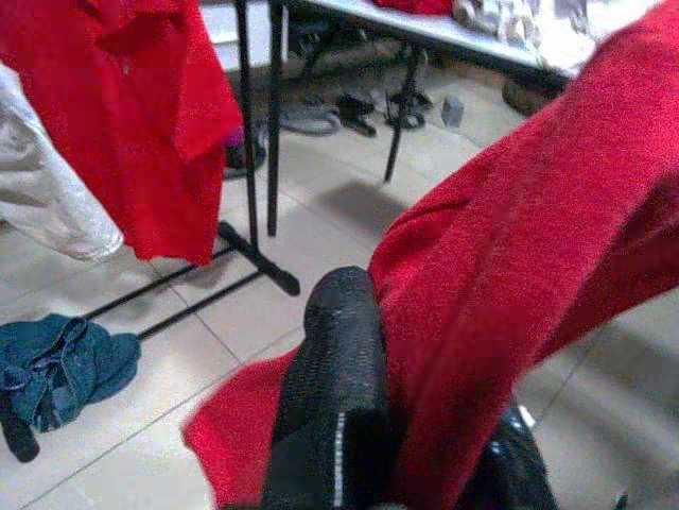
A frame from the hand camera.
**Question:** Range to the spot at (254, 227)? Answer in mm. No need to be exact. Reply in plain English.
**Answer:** The depth at the spot at (254, 227) is 1205 millimeters.

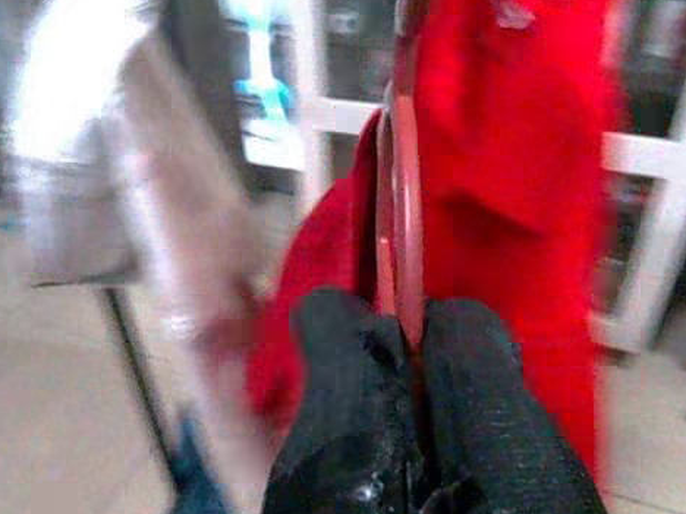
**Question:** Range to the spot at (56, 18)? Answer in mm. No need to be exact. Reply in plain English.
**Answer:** The depth at the spot at (56, 18) is 371 millimeters.

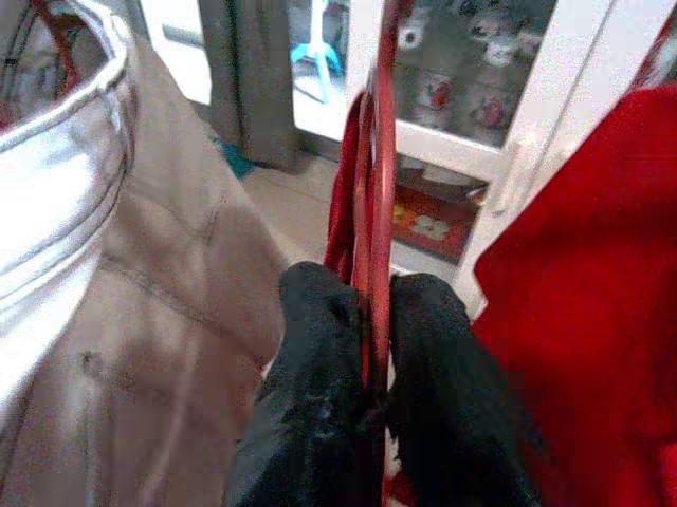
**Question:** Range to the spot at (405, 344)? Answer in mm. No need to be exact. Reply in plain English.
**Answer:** The depth at the spot at (405, 344) is 73 millimeters.

